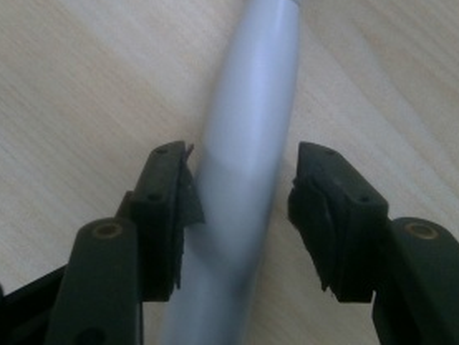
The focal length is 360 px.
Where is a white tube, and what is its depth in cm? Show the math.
Position in the image: (251, 108)
Edge pixels: (204, 139), (281, 155)
Span in the image = sqrt((281 - 204)^2 + (155 - 139)^2) = 79 px
True span ≈ 2.3 cm
Depth = focal length * true span / span in the image = 360 * 2.3 / 79 = 10.5 cm
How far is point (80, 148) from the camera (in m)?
0.123
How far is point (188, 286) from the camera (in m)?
0.093
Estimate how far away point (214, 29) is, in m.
0.125
